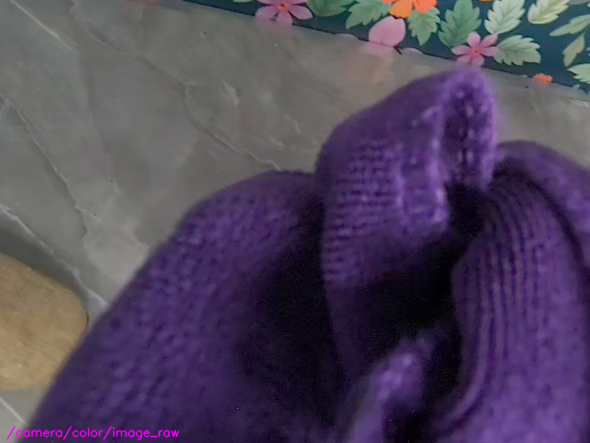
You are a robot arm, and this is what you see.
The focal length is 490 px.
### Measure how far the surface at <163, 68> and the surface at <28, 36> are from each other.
95 millimeters

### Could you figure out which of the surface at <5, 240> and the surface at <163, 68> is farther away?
the surface at <163, 68>

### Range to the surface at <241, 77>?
466 millimeters

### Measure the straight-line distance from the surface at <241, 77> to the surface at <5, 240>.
212 millimeters

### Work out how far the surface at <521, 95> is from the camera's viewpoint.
573 millimeters

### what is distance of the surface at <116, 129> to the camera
418 millimeters

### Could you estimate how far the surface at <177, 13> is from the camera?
471 millimeters

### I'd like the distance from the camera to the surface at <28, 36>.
426 millimeters

